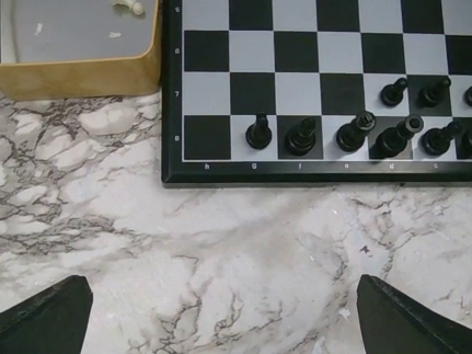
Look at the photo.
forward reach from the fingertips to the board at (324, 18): 9.9 in.
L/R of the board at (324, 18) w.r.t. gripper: Right.
